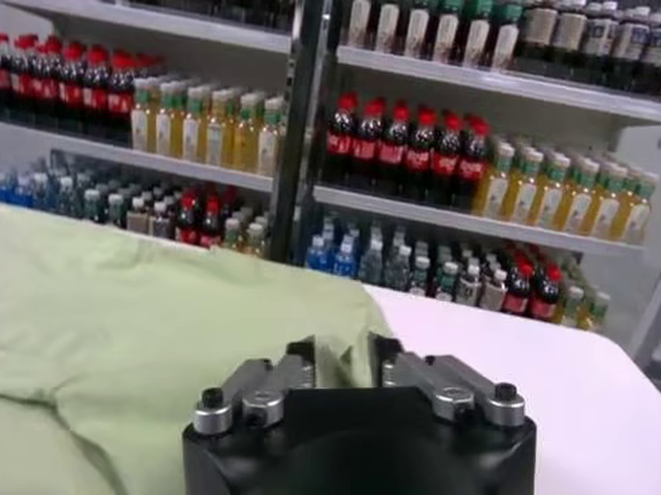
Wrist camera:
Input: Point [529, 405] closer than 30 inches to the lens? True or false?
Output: True.
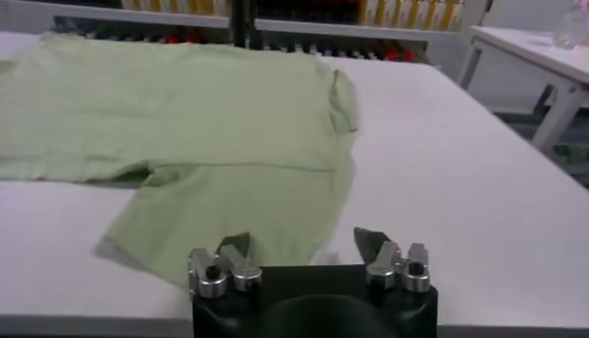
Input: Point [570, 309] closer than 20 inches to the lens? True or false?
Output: True.
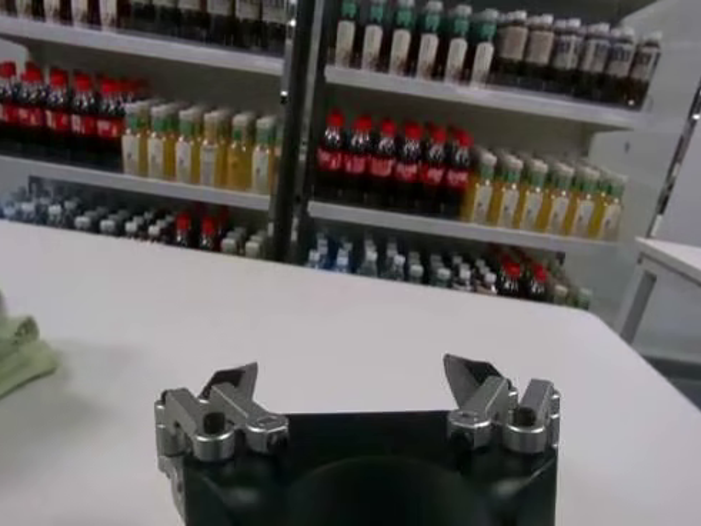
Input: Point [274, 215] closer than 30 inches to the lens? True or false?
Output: False.
